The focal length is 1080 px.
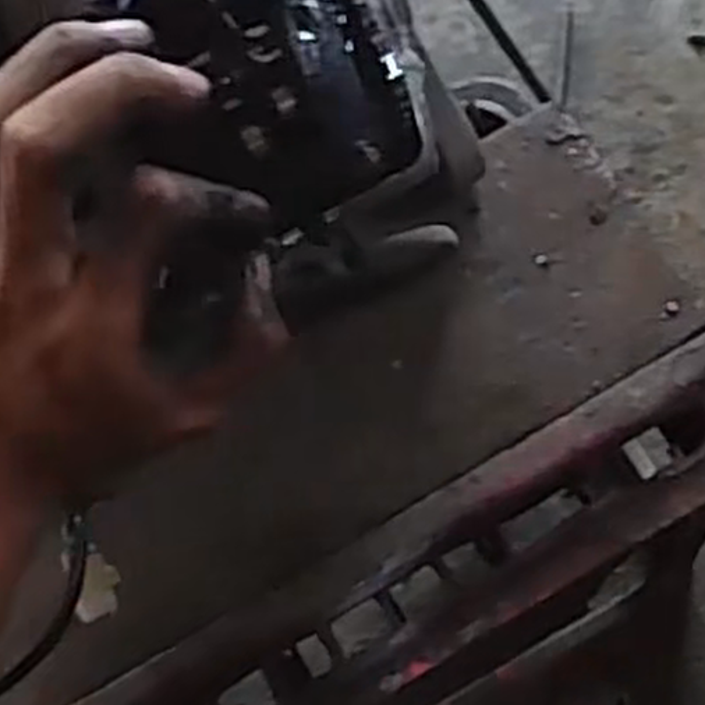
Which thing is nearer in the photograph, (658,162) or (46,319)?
(46,319)

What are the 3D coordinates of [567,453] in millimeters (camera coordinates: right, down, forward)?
(101, 47, 500)

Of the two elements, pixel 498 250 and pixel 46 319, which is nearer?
pixel 46 319

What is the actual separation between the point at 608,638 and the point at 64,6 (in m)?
0.544

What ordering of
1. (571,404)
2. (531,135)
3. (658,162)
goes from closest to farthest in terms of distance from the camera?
(571,404)
(531,135)
(658,162)

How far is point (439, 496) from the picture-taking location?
1.650 feet

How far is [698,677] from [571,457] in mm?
297

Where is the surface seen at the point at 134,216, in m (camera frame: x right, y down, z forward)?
(-0.060, -0.037, 0.327)

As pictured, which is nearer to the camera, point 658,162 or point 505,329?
point 505,329

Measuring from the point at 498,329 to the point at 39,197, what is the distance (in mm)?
261

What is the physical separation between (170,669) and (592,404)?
0.761ft

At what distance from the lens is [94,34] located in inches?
13.40

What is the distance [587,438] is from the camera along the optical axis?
50.0cm

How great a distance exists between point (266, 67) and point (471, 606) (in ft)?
0.901

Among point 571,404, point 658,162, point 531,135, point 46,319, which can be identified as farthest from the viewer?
point 658,162

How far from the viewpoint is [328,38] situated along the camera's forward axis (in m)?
0.360

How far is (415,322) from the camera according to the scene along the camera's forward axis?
53.8 cm

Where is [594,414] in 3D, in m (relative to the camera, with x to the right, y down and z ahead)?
(0.114, 0.029, 0.502)

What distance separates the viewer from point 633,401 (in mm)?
501

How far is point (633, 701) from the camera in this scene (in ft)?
2.343

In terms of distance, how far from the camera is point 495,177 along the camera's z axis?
574 millimetres

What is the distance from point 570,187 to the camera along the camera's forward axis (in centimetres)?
56.2

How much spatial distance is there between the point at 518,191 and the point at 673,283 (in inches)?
3.78
